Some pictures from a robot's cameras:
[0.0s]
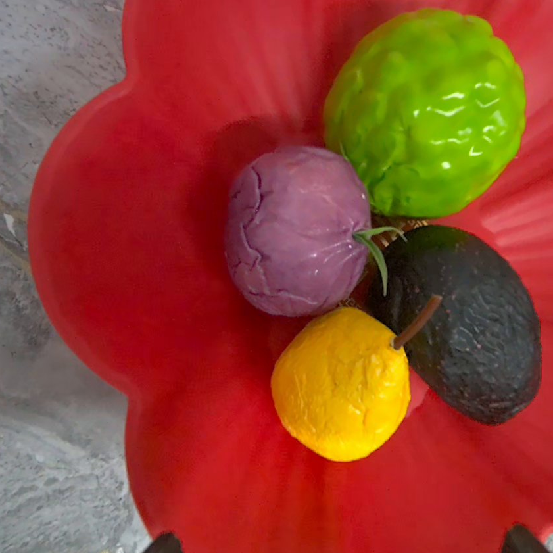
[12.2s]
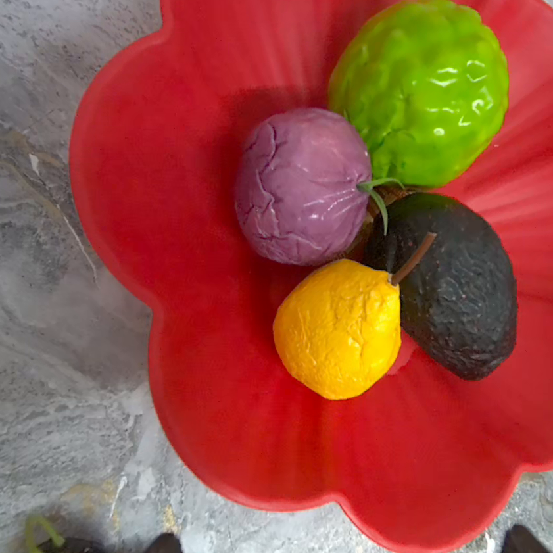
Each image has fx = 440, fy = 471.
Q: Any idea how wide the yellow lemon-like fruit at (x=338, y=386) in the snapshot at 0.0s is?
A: roughly 48 millimeters
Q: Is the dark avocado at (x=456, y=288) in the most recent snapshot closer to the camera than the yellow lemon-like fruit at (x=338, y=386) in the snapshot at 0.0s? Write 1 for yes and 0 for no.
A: 0
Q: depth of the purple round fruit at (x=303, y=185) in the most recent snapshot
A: roughly 158 millimeters
